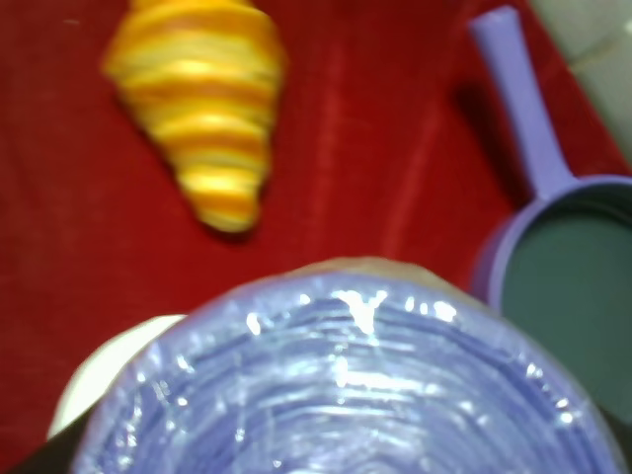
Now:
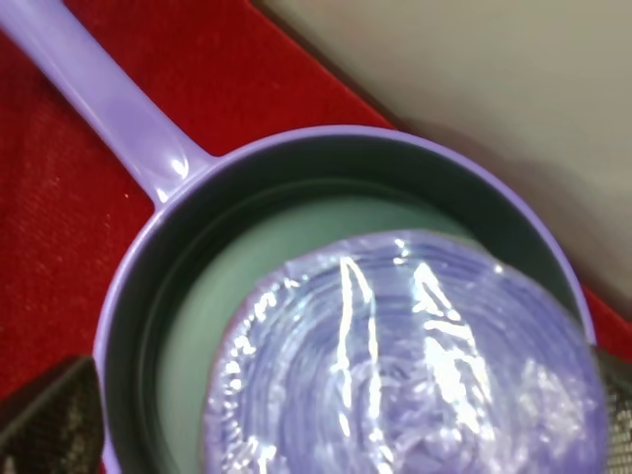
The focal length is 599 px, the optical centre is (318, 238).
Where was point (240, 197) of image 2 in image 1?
[564, 203]
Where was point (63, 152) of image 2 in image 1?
[462, 143]
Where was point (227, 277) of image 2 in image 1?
[537, 246]
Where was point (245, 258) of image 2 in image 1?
[548, 238]
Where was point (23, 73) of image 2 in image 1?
[450, 87]
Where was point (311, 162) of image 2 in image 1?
[609, 196]
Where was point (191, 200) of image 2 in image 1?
[556, 199]
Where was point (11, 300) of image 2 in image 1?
[420, 220]
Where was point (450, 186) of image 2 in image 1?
out of view
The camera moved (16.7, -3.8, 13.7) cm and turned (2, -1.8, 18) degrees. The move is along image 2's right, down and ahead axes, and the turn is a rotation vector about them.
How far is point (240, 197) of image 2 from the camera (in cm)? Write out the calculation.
Match in image 1: (564, 203)
Lens distortion: small
With the camera's turn undone = (564, 203) rotated by (-2, 1.8, -18) degrees = (565, 145)
Parallax in x = 565 − 240 = 325 px
Pixels from centre = 565 − 318 = 247 px
Depth = (focal length × move right − pixels from centre × move ahead) / parallax = (599 × 16.7 − 247 × 13.7) / 325 = (10003.3 − 3383.9) / 325 = 6619.4 / 325 = 20.4 cm
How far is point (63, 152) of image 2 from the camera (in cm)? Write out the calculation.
Match in image 1: (462, 143)
Lens distortion: small
With the camera's turn undone = (462, 143) rotated by (-2, 1.8, -18) degrees = (447, 121)
Parallax in x = 447 − 63 = 384 px
Pixels from centre = 447 − 318 = 129 px
Depth = (focal length × move right − pixels from centre × move ahead) / parallax = (599 × 16.7 − 129 × 13.7) / 384 = (10003.3 − 1767.3) / 384 = 8236 / 384 = 21.4 cm
